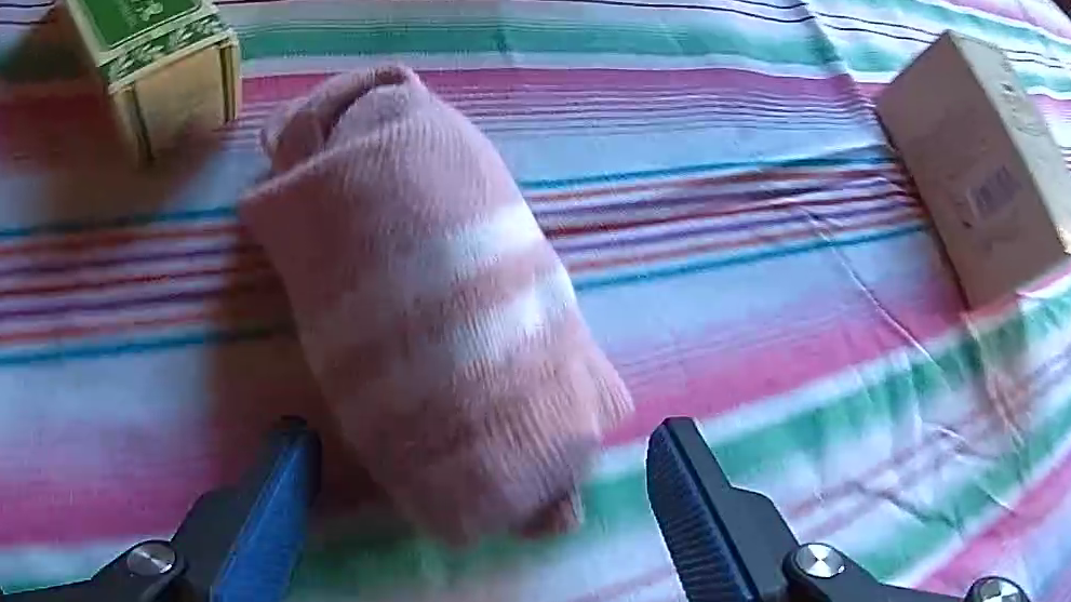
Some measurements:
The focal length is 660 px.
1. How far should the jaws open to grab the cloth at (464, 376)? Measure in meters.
0.048 m.
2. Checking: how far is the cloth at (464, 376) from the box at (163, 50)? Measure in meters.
0.091 m.
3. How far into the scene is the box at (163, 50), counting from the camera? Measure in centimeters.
12.3 cm.
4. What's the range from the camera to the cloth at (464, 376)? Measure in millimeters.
104 mm.
